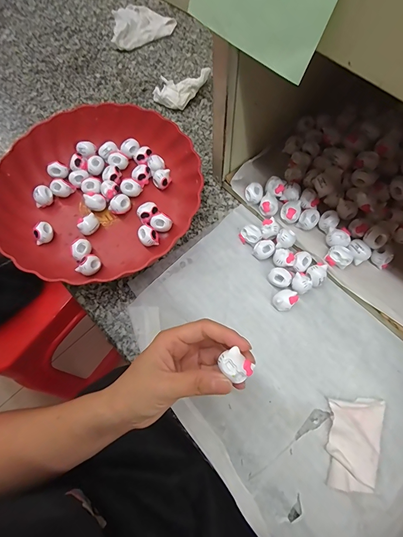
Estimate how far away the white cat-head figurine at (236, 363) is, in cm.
23.5
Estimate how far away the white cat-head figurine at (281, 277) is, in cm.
35.1
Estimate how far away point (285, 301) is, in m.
0.332
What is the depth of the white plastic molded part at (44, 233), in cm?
37.3
